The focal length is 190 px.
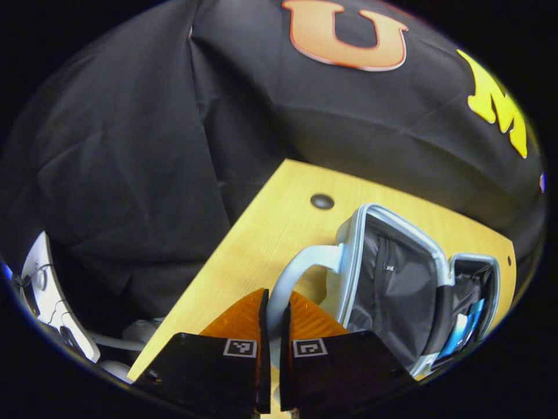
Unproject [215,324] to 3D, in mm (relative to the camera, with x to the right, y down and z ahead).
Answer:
(-33, 68, 74)

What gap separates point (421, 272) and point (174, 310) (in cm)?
38.1

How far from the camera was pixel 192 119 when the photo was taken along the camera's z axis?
387 mm

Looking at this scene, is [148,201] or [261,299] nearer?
[261,299]

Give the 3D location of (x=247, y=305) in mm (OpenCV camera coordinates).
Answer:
(-20, 68, 99)

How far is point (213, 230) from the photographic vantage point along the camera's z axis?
65.5 cm

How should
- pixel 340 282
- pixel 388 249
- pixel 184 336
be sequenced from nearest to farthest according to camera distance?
1. pixel 184 336
2. pixel 340 282
3. pixel 388 249

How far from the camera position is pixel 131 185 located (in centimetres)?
39.3

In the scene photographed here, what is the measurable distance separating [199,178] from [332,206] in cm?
38.3

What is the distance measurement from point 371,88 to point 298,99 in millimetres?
176

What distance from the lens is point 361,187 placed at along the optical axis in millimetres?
438

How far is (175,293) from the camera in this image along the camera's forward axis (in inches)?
28.80

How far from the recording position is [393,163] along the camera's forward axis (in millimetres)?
387

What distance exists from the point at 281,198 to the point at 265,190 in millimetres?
47

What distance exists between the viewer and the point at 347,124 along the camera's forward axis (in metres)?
0.37

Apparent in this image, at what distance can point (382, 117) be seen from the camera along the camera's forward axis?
0.32m

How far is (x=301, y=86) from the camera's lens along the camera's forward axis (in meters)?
0.33

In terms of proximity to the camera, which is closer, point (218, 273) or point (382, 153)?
point (218, 273)

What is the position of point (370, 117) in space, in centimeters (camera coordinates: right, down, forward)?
(20.7, -23.7, 33.1)

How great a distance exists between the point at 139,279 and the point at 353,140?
1.09m

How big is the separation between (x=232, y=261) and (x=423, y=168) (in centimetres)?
50.1

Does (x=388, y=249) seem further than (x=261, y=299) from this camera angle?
Yes

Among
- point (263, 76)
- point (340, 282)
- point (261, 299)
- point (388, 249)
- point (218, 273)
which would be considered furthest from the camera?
point (263, 76)
